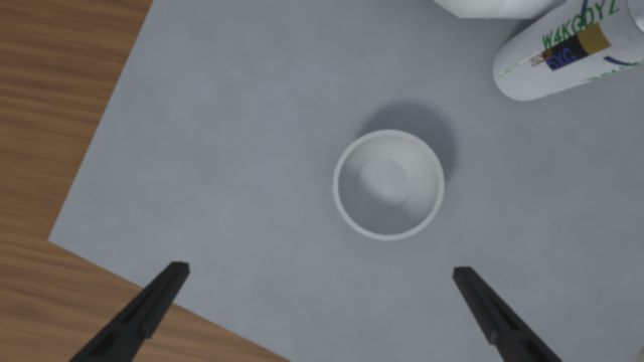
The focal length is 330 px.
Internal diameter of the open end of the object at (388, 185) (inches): 3 in
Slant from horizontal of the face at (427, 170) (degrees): 58°
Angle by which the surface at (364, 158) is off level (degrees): 46°
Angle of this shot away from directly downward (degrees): 3°
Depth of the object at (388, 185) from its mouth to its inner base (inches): 1 in
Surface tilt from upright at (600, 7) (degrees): 0°
